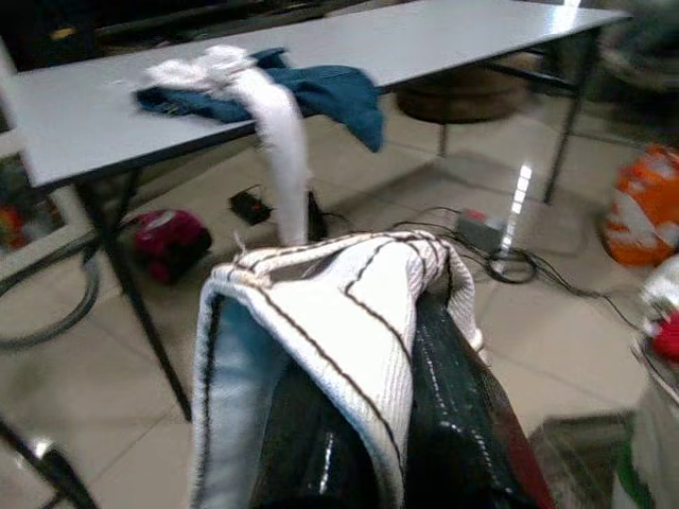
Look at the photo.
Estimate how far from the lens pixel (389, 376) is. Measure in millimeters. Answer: From where the picture was taken, pixel (389, 376) is about 57 mm away.
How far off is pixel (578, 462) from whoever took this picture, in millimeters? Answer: Pixel (578, 462) is at a depth of 541 mm.
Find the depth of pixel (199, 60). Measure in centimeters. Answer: In camera coordinates, pixel (199, 60) has a depth of 84.6 cm.
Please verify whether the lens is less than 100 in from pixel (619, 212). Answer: Yes.
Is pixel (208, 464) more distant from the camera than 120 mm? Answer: No.
